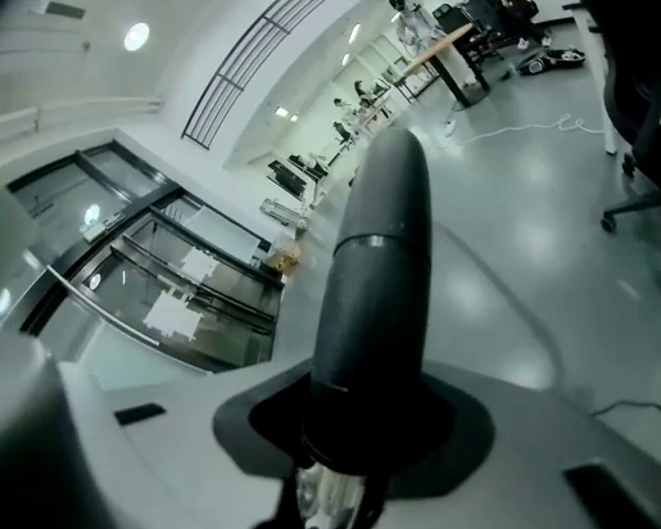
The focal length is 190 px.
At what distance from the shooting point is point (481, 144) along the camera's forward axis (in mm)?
1125

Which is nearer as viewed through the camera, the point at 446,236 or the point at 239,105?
the point at 446,236

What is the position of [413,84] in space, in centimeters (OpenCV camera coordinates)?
(181.7, -422.4, 323.2)

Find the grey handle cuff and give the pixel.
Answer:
(371, 280)

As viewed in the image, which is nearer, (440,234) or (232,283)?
(440,234)

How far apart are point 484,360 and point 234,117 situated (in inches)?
206.79

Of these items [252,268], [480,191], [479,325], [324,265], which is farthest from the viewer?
[252,268]

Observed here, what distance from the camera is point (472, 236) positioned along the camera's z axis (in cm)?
92.6

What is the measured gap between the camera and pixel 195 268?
8.054ft

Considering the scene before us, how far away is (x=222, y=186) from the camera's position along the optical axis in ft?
11.756

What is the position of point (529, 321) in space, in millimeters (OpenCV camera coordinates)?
(777, 238, 522)

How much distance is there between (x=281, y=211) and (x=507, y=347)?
4.430 m

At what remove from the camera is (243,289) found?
282.3 centimetres

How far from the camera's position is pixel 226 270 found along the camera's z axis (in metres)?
2.833

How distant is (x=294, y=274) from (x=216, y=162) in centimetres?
328.8

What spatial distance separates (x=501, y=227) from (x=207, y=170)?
4.801m

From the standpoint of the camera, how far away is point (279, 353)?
2.251 metres

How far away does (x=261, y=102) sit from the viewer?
3.241 metres
